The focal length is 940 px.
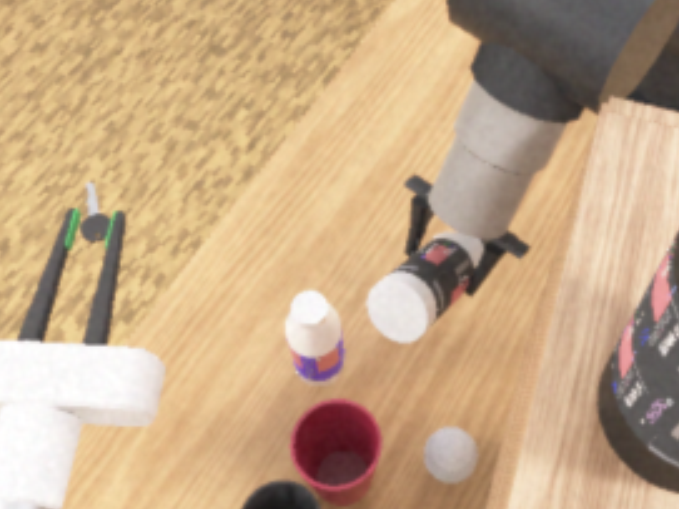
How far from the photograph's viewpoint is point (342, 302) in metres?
0.95

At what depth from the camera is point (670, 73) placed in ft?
3.11

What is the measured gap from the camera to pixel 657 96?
985 mm

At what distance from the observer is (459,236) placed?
73.4 centimetres

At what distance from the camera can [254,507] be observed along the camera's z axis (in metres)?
0.80

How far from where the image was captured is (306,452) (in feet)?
2.69

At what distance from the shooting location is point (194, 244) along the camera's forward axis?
1.81m

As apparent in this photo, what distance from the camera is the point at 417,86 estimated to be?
1.06m
